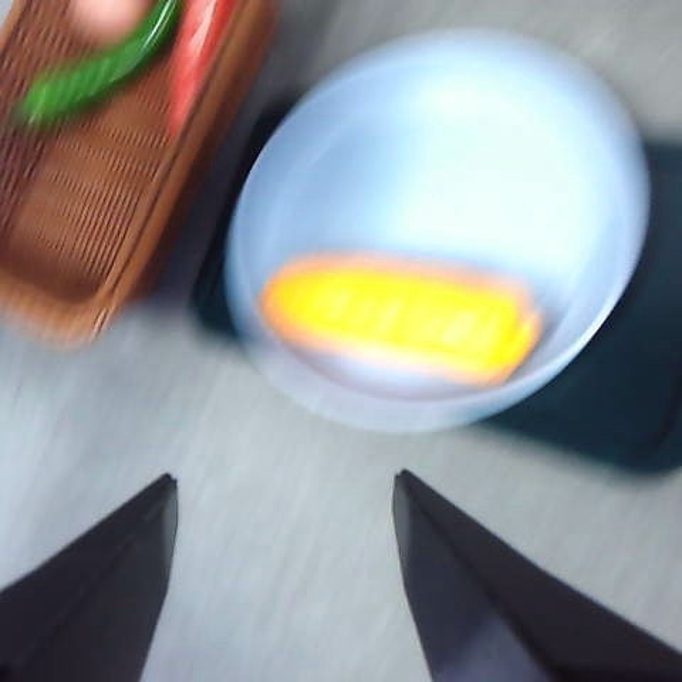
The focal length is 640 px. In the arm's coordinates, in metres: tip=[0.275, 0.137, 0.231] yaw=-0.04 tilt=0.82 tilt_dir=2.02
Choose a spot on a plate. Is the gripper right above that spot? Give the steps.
Plate: at (458, 128)
Going straight down, the gripper lands at: (481, 532)
Error right in the image ≈ 0.010 m, after correcting for the viewing angle (in raw pixels, the point is left of the landing spot)
Error up in the image ≈ 0.206 m
Image right, in the arm's axes = (cos(yaw), sin(yaw)) = (cos(-0.04), sin(-0.04)) = (0.999, -0.040)
Image up, in the arm's axes = (-sin(yaw), cos(yaw)) = (0.040, 0.999)
Move = error right × image right + error up × image up = 0.010 × (0.999, -0.040) + 0.206 × (0.040, 0.999) = (0.018, 0.205) m
New position = tip + move = (0.275, 0.137) + (0.018, 0.205) = (0.293, 0.342) m
Distance to move = √(0.018² + 0.205²) = 0.206 m
Lined up (within 0.02 m)? 0.206 ≥ 0.02, so no
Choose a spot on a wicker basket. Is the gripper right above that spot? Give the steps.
Wicker basket: at (31, 185)
Going straight down, the gripper lands at: (481, 532)
Error right in the image ≈ -0.283 m
Error up in the image ≈ 0.238 m
Image right, in the arm's axes = (cos(yaw), sin(yaw)) = (cos(-0.04), sin(-0.04)) = (0.999, -0.040)
Image up, in the arm's axes = (-sin(yaw), cos(yaw)) = (0.040, 0.999)
Move = error right × image right + error up × image up = -0.283 × (0.999, -0.040) + 0.238 × (0.040, 0.999) = (-0.273, 0.249) m
New position = tip + move = (0.275, 0.137) + (-0.273, 0.249) = (0.002, 0.386) m
Distance to move = √((-0.273)² + 0.249²) = 0.369 m
Lined up (within 0.02 m)? 0.369 ≥ 0.02, so no
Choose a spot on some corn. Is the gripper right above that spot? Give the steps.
Corn: at (401, 320)
Going straight down, the gripper lands at: (481, 532)
Error right in the image ≈ -0.019 m
Error up in the image ≈ 0.090 m
Image right, in the arm's axes = (cos(yaw), sin(yaw)) = (cos(-0.04), sin(-0.04)) = (0.999, -0.040)
Image up, in the arm's axes = (-sin(yaw), cos(yaw)) = (0.040, 0.999)
Move = error right × image right + error up × image up = -0.019 × (0.999, -0.040) + 0.090 × (0.040, 0.999) = (-0.015, 0.091) m
New position = tip + move = (0.275, 0.137) + (-0.015, 0.091) = (0.260, 0.228) m
Distance to move = √((-0.015)² + 0.091²) = 0.092 m
Lined up (within 0.02 m)? 0.092 ≥ 0.02, so no
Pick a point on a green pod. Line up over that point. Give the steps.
Green pod: at (90, 78)
Going straight down, the gripper lands at: (481, 532)
Error right in the image ≈ -0.220 m
Error up in the image ≈ 0.292 m
Image right, in the arm's axes = (cos(yaw), sin(yaw)) = (cos(-0.04), sin(-0.04)) = (0.999, -0.040)
Image up, in the arm's axes = (-sin(yaw), cos(yaw)) = (0.040, 0.999)
Move = error right × image right + error up × image up = -0.220 × (0.999, -0.040) + 0.292 × (0.040, 0.999) = (-0.208, 0.301) m
New position = tip + move = (0.275, 0.137) + (-0.208, 0.301) = (0.067, 0.438) m
Distance to move = √((-0.208)² + 0.301²) = 0.366 m
Lined up to begin with (within 0.02 m)? 0.366 ≥ 0.02, so no
